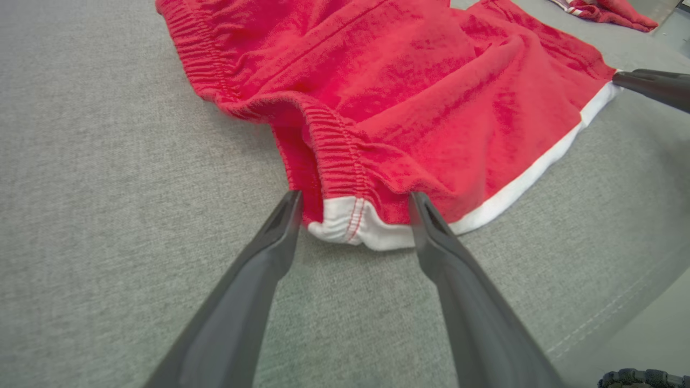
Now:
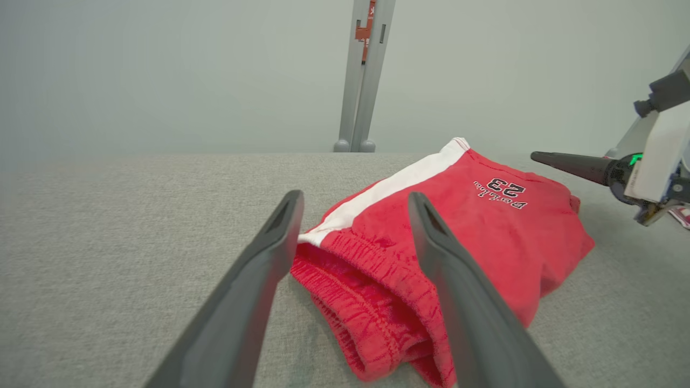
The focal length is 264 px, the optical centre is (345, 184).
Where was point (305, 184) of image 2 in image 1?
out of view
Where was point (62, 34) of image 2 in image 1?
out of view
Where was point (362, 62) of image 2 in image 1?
out of view
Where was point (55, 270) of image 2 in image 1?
out of view
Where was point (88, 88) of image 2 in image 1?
out of view
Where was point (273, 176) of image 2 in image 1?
out of view
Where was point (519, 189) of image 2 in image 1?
out of view
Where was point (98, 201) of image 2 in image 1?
out of view
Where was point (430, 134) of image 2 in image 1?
out of view
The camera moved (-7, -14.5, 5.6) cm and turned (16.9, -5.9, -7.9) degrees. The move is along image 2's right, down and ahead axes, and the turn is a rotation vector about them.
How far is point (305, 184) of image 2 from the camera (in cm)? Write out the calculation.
In image 1: out of view, so can't triangulate
Depth by eye ≈ 27.8 cm
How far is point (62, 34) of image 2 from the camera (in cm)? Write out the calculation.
In image 1: out of view, so can't triangulate
Depth by eye ≈ 42.4 cm
